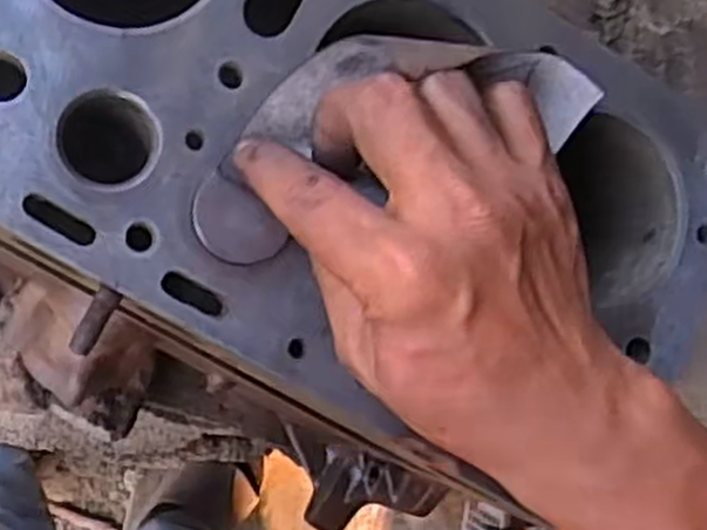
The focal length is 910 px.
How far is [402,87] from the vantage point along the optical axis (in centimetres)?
28.1

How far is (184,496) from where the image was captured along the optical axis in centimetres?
123.0

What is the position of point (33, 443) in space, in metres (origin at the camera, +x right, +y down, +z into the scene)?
(-0.333, 0.186, 0.916)

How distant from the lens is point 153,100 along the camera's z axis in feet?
1.065

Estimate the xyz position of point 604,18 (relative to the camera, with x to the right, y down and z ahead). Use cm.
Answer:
(23.9, -23.9, 90.9)

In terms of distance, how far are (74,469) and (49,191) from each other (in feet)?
3.463

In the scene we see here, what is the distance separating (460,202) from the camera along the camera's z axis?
27.6cm

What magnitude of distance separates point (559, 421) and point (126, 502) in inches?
44.08

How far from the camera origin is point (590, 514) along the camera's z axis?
0.296 m

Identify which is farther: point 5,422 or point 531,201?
point 5,422

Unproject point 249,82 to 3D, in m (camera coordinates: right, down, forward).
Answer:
(-0.040, -0.068, 0.338)

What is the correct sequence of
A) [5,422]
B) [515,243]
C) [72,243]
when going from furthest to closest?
[5,422] > [72,243] > [515,243]

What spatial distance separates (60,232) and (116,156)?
0.149 ft

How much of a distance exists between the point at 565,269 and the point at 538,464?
63 mm

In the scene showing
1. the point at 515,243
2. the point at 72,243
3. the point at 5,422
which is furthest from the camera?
the point at 5,422

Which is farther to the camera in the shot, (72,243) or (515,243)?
(72,243)

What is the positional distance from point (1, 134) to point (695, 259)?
0.275 m

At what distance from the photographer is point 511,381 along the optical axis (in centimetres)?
28.6

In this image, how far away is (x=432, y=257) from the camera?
268mm

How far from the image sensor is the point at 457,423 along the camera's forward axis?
29.1 centimetres

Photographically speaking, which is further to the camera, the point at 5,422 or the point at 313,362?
the point at 5,422

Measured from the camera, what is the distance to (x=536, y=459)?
294 mm

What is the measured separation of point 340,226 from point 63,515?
1145 millimetres
